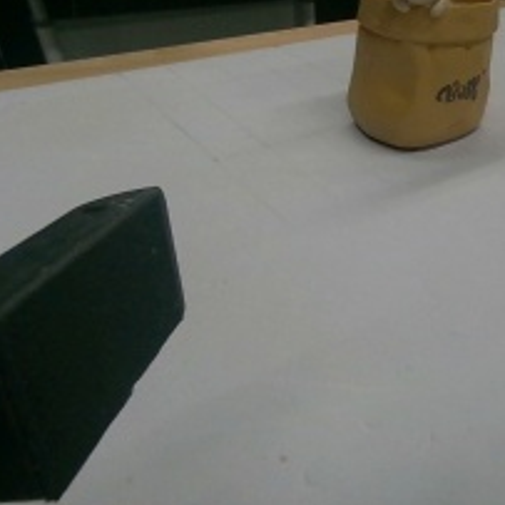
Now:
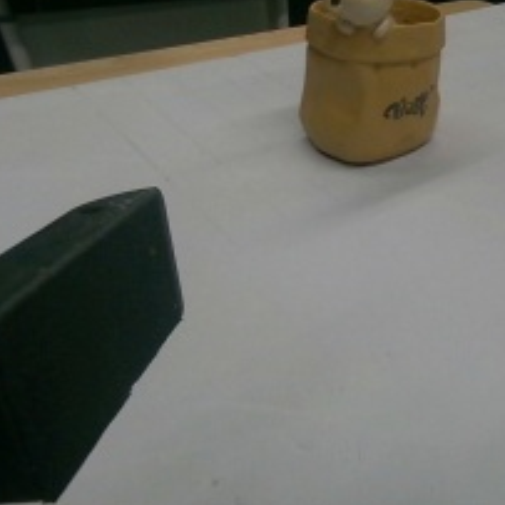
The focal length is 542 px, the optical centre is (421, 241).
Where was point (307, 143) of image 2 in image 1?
[354, 128]
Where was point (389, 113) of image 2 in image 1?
[441, 96]
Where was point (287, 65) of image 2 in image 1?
[328, 56]
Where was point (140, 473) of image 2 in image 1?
[204, 447]
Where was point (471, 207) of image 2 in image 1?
out of view
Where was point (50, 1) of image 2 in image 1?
[86, 6]
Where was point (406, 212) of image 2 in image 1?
[460, 196]
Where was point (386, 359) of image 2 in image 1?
[452, 339]
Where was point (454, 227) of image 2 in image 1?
out of view
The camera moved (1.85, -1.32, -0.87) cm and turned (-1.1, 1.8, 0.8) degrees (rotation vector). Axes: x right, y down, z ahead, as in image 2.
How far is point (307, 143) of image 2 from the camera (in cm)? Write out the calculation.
In image 1: (354, 128)
Lens distortion: small
Without the rotation = (354, 128) rotated by (1.1, -1.8, -0.8) degrees = (335, 118)
Shift in x = 335 - 307 = 28 px
Pixels from centre = 335 - 421 = -86 px
Depth = (focal length * move right - pixels from centre * move ahead) / shift = (542 * 1.85 - (-86) * (-0.87)) / 28 = (1002.7 - 74.82) / 28 = 927.88 / 28 = 33.1 cm
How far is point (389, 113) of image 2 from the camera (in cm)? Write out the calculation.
In image 1: (441, 96)
Lens distortion: small
Without the rotation = (441, 96) rotated by (1.1, -1.8, -0.8) degrees = (422, 85)
Shift in x = 422 - 389 = 33 px
Pixels from centre = 422 - 421 = 1 px
Depth = (focal length * move right - pixels from centre * move ahead) / shift = (542 * 1.85 - 1 * (-0.87)) / 33 = (1002.7 - (-0.87)) / 33 = 1003.57 / 33 = 30.4 cm
